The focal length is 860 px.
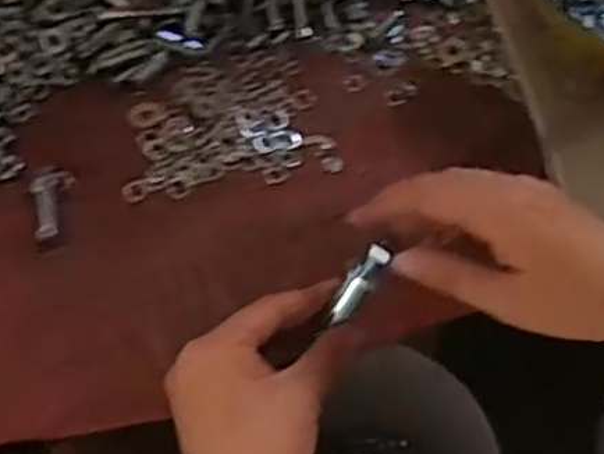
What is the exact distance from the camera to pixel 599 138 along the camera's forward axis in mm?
555

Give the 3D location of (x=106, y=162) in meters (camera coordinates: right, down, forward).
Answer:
(-0.123, -0.041, 0.581)

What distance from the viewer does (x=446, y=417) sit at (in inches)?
28.87

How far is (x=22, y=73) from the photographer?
2.029 feet

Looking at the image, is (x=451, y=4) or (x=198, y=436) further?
(x=451, y=4)

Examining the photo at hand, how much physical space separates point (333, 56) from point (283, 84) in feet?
0.143

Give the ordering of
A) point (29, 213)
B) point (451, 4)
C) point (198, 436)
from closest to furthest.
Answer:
point (198, 436) < point (29, 213) < point (451, 4)

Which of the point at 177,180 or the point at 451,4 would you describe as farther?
the point at 451,4

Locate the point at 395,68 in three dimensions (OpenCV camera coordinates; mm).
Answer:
(68, -113, 615)

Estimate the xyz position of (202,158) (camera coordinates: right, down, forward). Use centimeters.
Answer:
(-6.2, -4.4, 57.3)

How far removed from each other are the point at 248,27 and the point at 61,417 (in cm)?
29.4

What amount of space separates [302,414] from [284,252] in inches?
7.42

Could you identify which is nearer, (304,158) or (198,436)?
(198,436)

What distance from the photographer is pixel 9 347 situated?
0.540 metres

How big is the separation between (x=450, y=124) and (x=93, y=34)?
25.6 cm

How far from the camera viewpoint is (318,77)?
615 mm

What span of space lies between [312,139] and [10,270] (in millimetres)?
201

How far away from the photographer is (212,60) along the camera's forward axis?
2.054 feet

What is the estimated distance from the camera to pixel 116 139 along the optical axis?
58.8cm

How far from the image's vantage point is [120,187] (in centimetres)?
56.9

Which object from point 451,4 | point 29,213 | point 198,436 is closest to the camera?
point 198,436

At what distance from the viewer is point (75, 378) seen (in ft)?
1.782

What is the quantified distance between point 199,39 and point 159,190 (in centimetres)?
13.0
